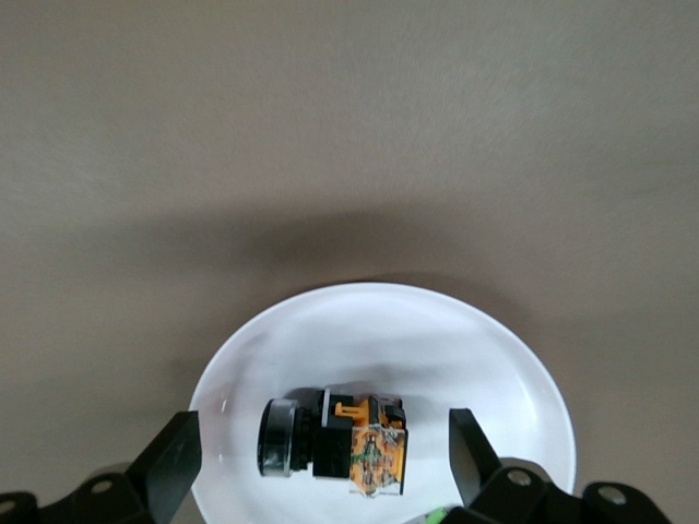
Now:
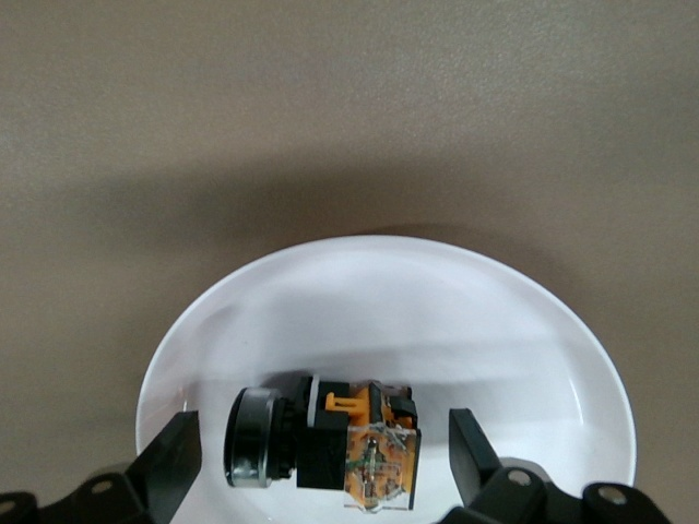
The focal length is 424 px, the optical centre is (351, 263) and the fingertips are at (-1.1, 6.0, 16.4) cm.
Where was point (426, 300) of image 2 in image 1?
[413, 331]
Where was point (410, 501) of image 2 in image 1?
[400, 488]
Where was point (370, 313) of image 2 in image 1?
[370, 342]
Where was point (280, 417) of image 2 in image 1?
[300, 421]
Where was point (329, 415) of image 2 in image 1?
[338, 419]
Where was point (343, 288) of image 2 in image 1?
[349, 322]
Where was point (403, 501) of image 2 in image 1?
[395, 488]
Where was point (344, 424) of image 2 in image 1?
[349, 425]
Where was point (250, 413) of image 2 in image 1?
[277, 418]
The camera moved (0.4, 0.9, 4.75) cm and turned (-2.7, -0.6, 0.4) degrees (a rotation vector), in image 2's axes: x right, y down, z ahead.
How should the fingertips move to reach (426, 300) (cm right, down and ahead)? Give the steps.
Same point in image 1: (413, 331)
Lens distortion: small
With the camera's turn undone = (413, 331) rotated by (2.7, 0.6, -0.4) degrees = (418, 310)
Parallax in y = 310 - 300 = 10 px
Pixels from centre = 310 - 263 = 47 px
Depth = (focal length * move down - pixels from centre * move ahead) / parallax = (424 * 0.9 - 47 * 4.75) / 10 = (381.6 - 223.25) / 10 = 158.35 / 10 = 15.8 cm
Right of the camera = (x - centre x) * depth / focal length = (426 - 351) * 15.8 / 424 = 2.8 cm
Down from the camera = (y - centre y) * depth / focal length = (300 - 263) * 15.8 / 424 = 1.4 cm
From the fingertips = (right, down, depth) - fingertips = (2.8, 1.4, 15.8) - (-1.1, 6.0, 16.4) = (3.9, -4.6, -0.6) cm
Would closing now pinch that exact spot? no
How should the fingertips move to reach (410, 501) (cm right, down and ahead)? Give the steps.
Same point in image 1: (400, 488)
Lens distortion: small
With the camera's turn undone = (400, 488) rotated by (2.7, 0.6, -0.4) degrees = (405, 463)
Parallax in y = 463 - 501 = -38 px
Pixels from centre = 463 - 263 = 200 px
Depth = (focal length * move down - pixels from centre * move ahead) / parallax = (424 * 0.9 - 200 * 4.75) / (-38) = (381.6 - 950) / (-38) = -568.4 / (-38) = 15.0 cm
Right of the camera = (x - centre x) * depth / focal length = (410 - 351) * 15.0 / 424 = 2.1 cm
Down from the camera = (y - centre y) * depth / focal length = (501 - 263) * 15.0 / 424 = 8.4 cm
From the fingertips = (right, down, depth) - fingertips = (2.1, 8.4, 15.0) - (-1.1, 6.0, 16.4) = (3.2, 2.4, -1.4) cm
Would closing now pinch that exact spot? no
